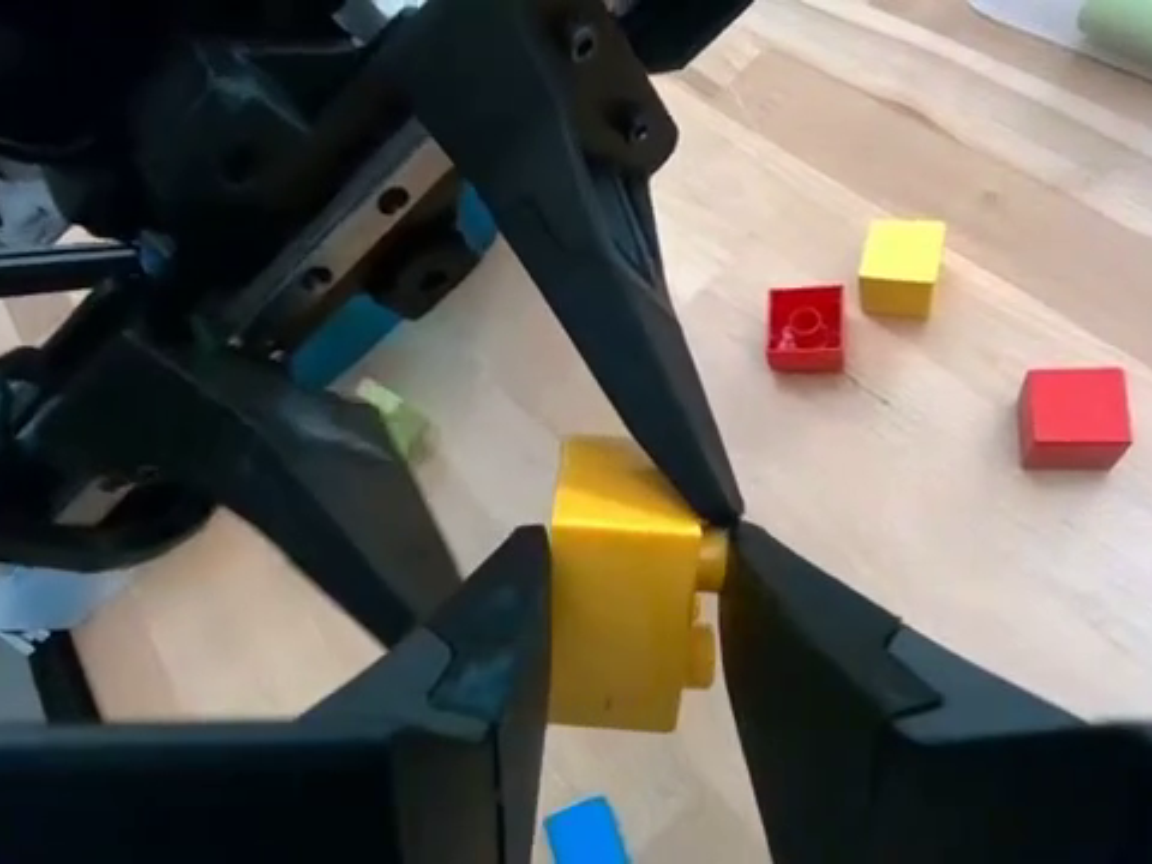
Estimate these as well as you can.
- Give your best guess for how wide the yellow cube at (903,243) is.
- Probably around 1.2 inches.
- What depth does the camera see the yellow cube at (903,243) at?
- I'd say 12.7 inches.
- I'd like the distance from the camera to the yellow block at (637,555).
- 3.9 inches from the camera.
